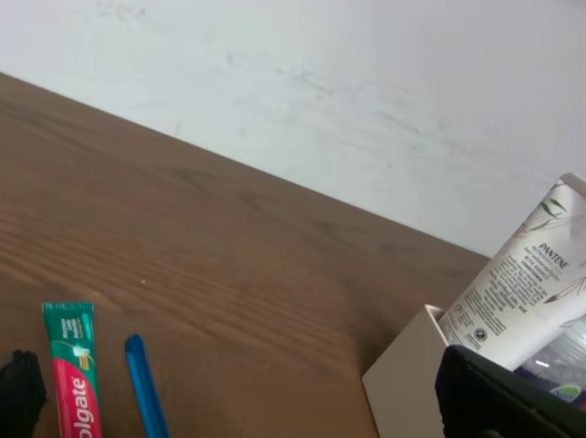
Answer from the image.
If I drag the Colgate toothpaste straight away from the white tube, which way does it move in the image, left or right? Left
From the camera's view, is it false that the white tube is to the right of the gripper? No
